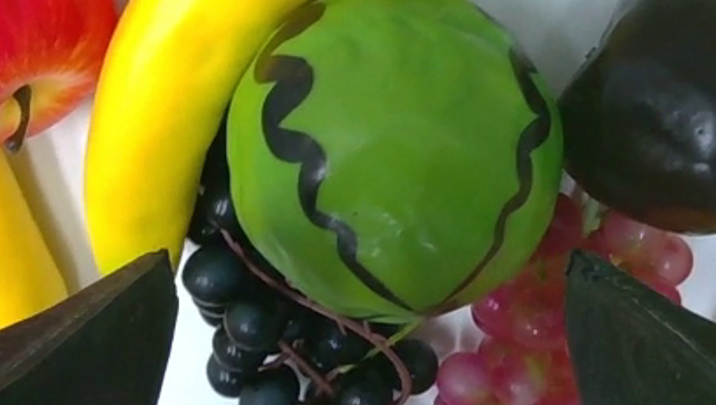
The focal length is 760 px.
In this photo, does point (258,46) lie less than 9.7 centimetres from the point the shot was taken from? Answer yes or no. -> no
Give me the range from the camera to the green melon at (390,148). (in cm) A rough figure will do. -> 16 centimetres
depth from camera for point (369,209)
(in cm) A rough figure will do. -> 16 centimetres
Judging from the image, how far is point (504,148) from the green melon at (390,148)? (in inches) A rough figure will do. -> 1 inch
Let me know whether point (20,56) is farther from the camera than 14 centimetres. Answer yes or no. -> yes
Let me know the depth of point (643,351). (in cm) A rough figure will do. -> 11 centimetres
